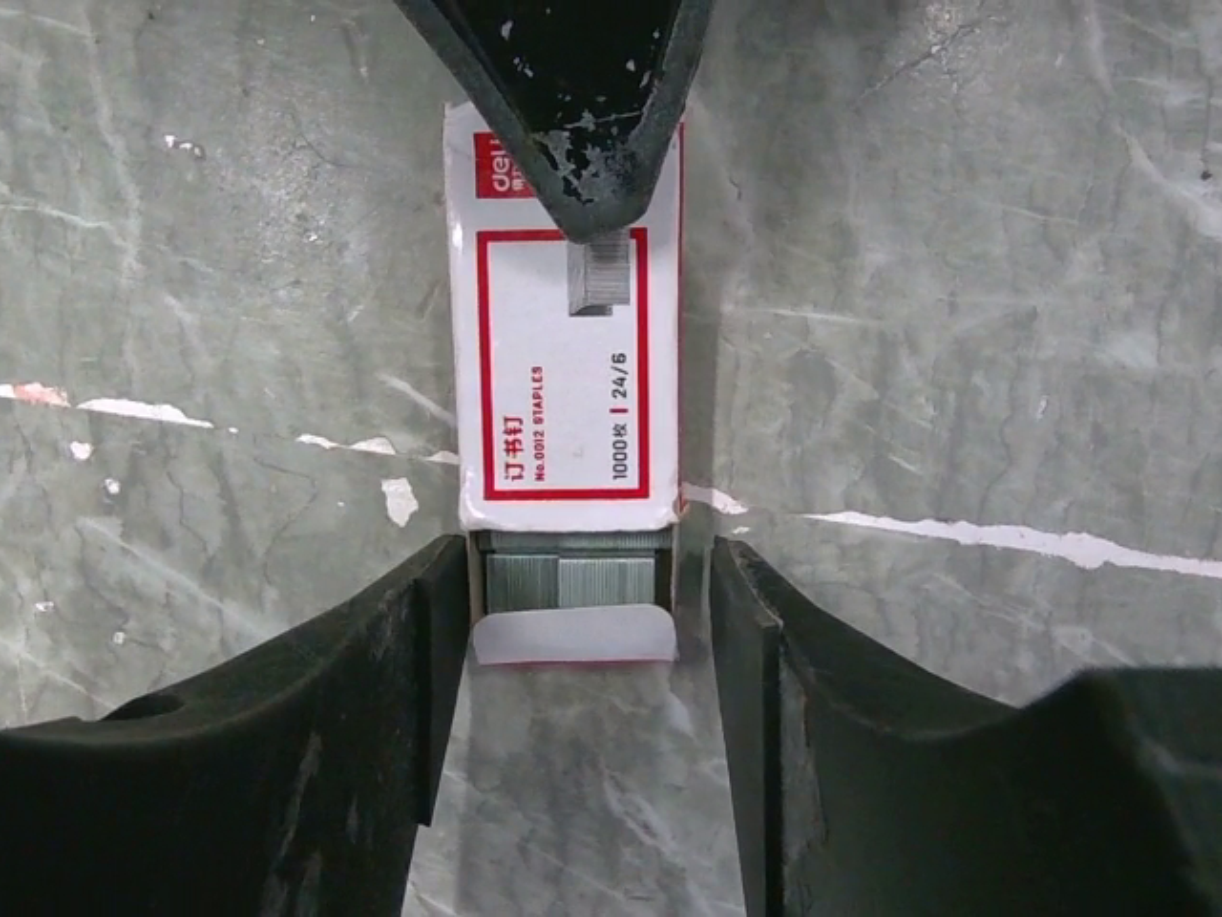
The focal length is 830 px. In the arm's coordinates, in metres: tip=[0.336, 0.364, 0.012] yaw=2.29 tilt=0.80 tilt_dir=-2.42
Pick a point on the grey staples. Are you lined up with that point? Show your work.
Grey staples: pixel (569, 579)
Going straight down, the gripper lands at: (588, 558)
Gap right in the picture ≈ -0.003 m
Gap up in the picture ≈ -0.002 m
Picture right, in the arm's axes = (cos(yaw), sin(yaw)) = (cos(2.29), sin(2.29)) = (-0.659, 0.752)
Picture up, in the arm's axes = (-sin(yaw), cos(yaw)) = (-0.752, -0.659)
Move = gap right × picture right + gap up × picture up = -0.003 × (-0.659, 0.752) + (-0.002) × (-0.752, -0.659) = (0.003, -0.001) m
Target = tip + move = (0.336, 0.364) + (0.003, -0.001) = (0.339, 0.363) m
Length of the move = √(0.003² + (-0.001)²) = 0.003 m
Lined up (within 0.02 m)? 0.003 < 0.02, so yes
